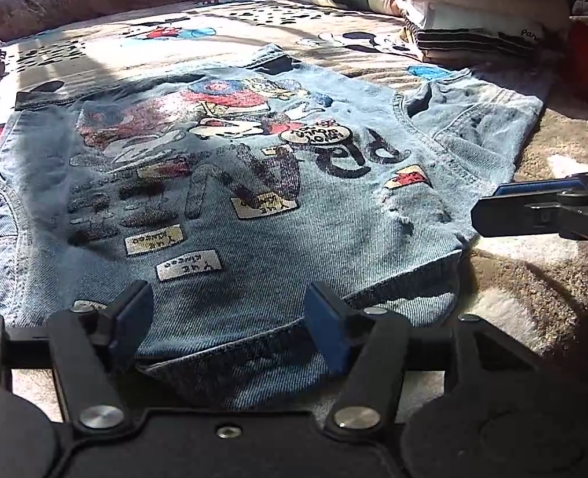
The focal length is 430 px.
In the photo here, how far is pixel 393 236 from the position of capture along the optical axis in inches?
9.07

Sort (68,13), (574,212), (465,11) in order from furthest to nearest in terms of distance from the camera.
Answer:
(68,13), (465,11), (574,212)

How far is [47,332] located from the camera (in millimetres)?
82

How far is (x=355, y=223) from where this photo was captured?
238 millimetres

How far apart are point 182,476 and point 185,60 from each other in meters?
0.589

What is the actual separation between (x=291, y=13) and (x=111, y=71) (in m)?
0.536

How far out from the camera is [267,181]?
25.9cm

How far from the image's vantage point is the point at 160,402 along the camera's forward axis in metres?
0.155

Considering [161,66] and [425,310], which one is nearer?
[425,310]

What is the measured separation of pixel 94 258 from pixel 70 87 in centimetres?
38.5

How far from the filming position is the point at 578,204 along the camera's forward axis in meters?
0.147

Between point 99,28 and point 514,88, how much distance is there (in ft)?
3.309

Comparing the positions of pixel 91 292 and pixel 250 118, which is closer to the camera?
pixel 91 292

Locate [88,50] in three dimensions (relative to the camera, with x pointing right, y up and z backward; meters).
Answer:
(-0.387, 0.357, -0.702)

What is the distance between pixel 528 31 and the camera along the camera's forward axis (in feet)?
1.634

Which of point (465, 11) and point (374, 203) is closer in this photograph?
point (374, 203)

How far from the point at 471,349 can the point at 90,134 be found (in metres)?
0.331

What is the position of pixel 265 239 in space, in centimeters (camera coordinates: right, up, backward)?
(-1.5, 0.0, -22.8)

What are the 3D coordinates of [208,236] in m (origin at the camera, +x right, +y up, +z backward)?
(-0.045, 0.001, -0.222)

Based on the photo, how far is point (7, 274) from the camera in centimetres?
18.9

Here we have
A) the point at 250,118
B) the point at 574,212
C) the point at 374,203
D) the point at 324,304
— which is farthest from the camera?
the point at 250,118

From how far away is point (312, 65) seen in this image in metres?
0.485

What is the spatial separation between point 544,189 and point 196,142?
0.734 feet
